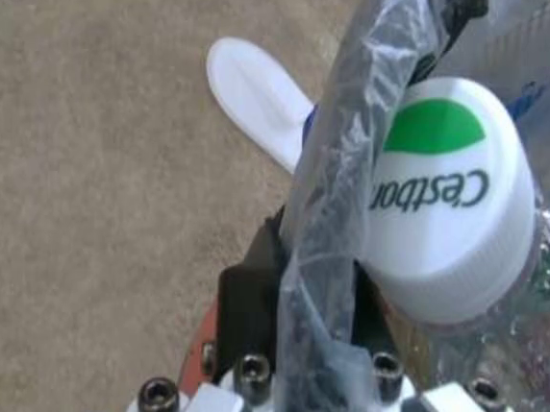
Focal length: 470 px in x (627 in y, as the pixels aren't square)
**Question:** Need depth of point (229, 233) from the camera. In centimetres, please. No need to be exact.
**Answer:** Depth: 50 cm.

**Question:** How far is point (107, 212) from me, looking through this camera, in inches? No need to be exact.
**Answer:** It's 19 in away.

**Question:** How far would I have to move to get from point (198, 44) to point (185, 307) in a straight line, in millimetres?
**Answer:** It's about 294 mm.

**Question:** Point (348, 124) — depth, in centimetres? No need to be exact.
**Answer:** Close to 11 cm.

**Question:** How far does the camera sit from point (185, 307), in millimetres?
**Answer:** Close to 449 mm.

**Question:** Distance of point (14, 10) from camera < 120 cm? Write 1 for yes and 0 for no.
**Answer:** 1

